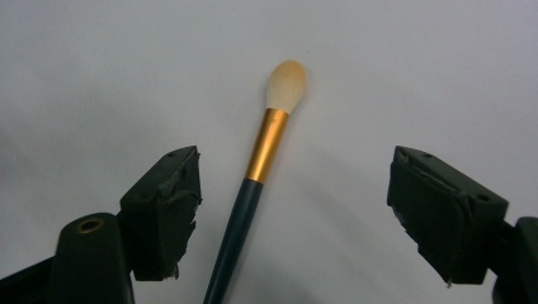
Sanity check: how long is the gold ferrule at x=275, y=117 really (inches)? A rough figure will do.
~2 in
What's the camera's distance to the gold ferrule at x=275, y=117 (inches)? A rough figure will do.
~7 in
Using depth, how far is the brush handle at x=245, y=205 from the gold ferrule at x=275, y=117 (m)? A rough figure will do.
~0.06 m
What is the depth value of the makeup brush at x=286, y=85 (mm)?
~170 mm
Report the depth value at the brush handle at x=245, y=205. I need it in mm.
~154 mm
